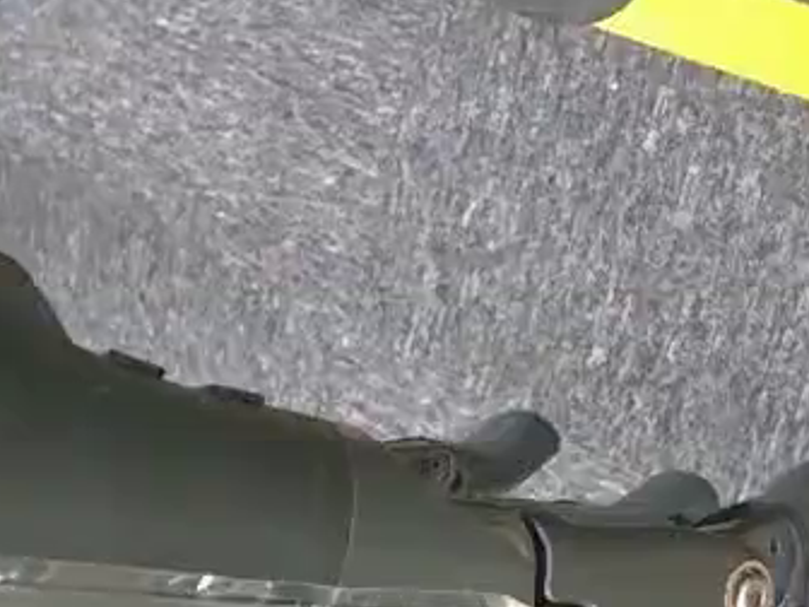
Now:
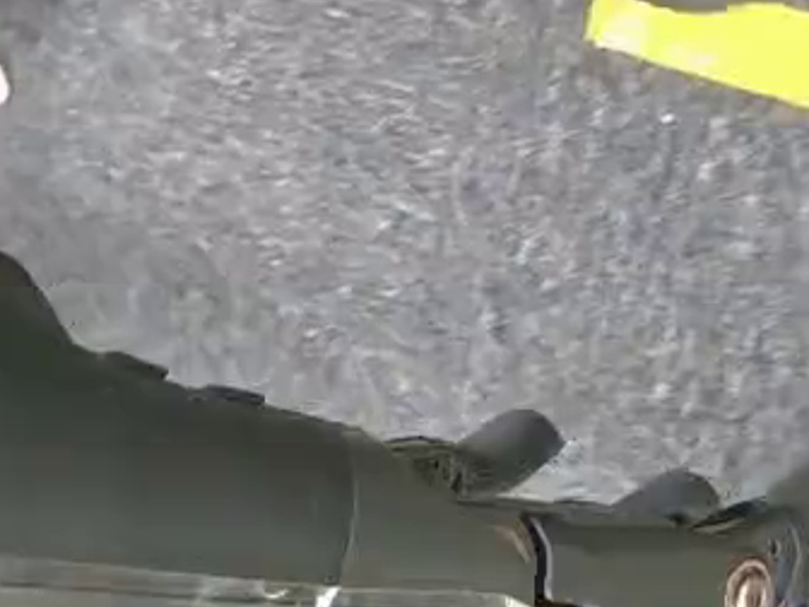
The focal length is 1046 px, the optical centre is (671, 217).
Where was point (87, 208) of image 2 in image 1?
[29, 151]
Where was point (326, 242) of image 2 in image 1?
[270, 195]
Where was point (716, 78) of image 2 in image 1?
[664, 48]
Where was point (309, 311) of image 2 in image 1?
[253, 264]
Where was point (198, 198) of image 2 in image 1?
[144, 146]
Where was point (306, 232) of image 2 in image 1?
[252, 185]
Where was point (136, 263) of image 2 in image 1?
[77, 209]
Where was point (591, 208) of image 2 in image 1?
[536, 172]
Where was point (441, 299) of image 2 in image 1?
[385, 257]
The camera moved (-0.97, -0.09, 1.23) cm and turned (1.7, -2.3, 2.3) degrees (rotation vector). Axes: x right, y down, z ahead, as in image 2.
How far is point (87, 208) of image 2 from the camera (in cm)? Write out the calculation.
Match in image 1: (29, 151)
Lens distortion: small
Without the rotation = (29, 151) rotated by (-1.7, 2.3, -2.3) degrees = (85, 208)
Shift in x = 85 − 87 = -2 px, too small to triangulate
Estimated depth ≈ 92.9 cm
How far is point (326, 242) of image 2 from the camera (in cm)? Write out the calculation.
Match in image 1: (270, 195)
Lens distortion: small
Without the rotation = (270, 195) rotated by (-1.7, 2.3, -2.3) degrees = (318, 241)
Shift in x = 318 − 326 = -8 px, too small to triangulate
Estimated depth ≈ 81.7 cm
